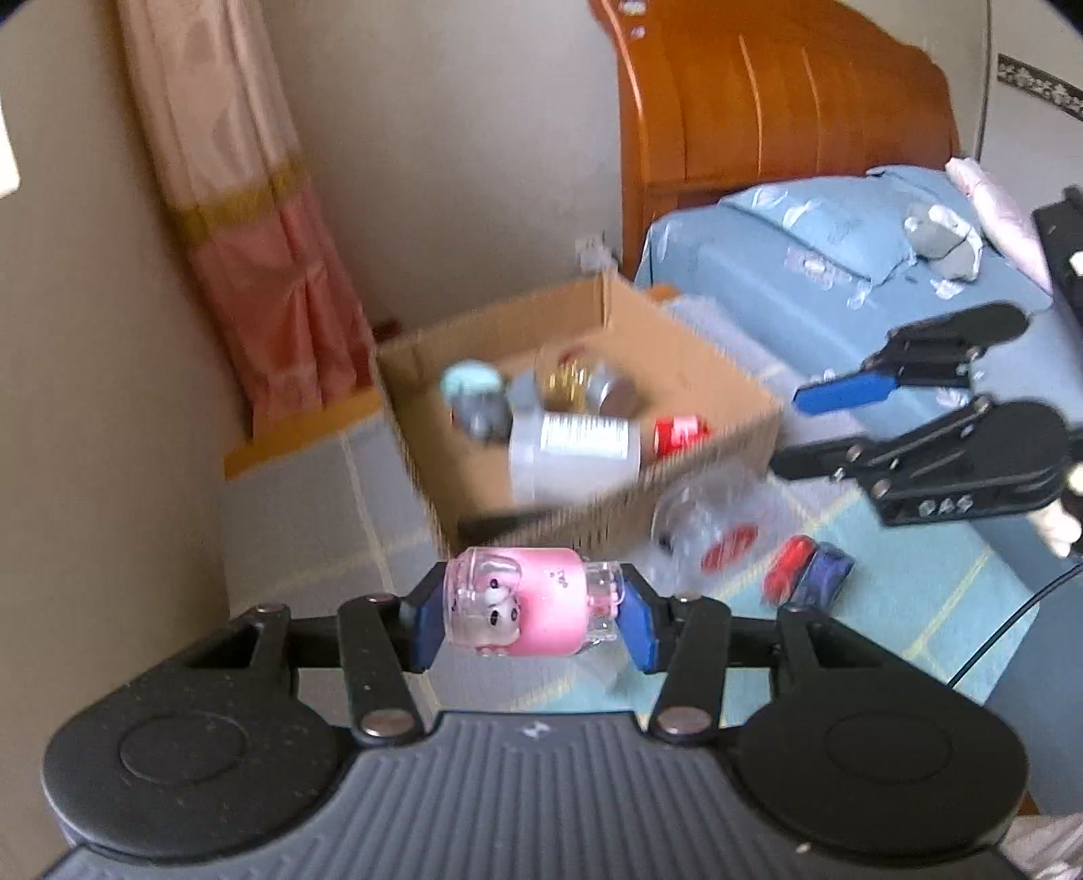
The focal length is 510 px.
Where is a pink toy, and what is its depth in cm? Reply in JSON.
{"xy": [516, 600], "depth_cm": 12.6}
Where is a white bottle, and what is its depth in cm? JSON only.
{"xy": [562, 456], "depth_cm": 30.7}
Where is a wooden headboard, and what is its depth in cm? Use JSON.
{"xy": [735, 93], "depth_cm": 89.2}
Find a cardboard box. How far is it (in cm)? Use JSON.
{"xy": [682, 377], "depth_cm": 42.7}
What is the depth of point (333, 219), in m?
0.909
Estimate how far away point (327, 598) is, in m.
0.330
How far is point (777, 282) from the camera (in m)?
0.795
